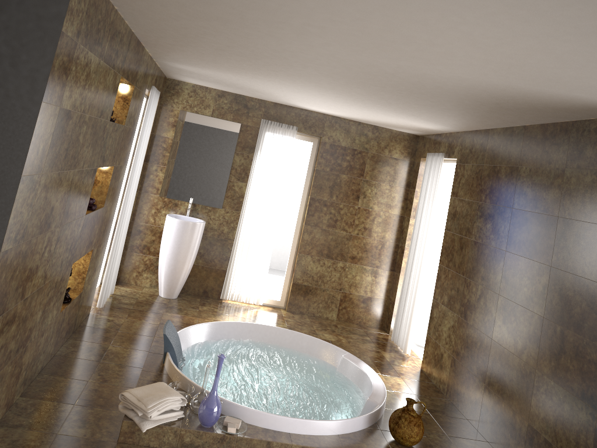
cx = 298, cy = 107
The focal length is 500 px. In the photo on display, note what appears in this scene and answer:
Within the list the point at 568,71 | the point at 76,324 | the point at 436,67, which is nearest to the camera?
the point at 568,71

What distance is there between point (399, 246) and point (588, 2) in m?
5.19

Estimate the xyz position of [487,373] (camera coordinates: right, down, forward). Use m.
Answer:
(1.52, 2.14, 4.06)

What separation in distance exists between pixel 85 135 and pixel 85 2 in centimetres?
96

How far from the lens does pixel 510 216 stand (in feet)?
13.9

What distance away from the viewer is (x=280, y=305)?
6.30 meters

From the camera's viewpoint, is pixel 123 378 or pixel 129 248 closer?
pixel 123 378

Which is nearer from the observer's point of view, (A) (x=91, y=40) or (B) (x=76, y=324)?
(A) (x=91, y=40)

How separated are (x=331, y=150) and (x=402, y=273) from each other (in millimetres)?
1755

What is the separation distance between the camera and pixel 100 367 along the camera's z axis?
12.2 feet

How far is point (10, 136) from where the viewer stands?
236cm

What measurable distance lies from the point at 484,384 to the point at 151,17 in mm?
3823

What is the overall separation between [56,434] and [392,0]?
2.97 meters

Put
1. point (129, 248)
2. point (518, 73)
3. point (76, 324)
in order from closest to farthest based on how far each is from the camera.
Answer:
point (518, 73), point (76, 324), point (129, 248)

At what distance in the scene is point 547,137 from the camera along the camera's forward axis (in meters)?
3.99

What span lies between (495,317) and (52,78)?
3762 mm

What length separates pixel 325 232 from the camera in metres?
6.36

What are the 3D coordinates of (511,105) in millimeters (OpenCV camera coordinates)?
(1545, -20, 3654)

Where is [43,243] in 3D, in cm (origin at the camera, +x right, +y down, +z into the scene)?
(-147, 78, 290)

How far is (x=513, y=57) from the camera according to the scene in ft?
8.34

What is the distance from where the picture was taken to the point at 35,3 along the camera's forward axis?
2.43 meters

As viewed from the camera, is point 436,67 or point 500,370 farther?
point 500,370

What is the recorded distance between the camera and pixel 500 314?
407 cm
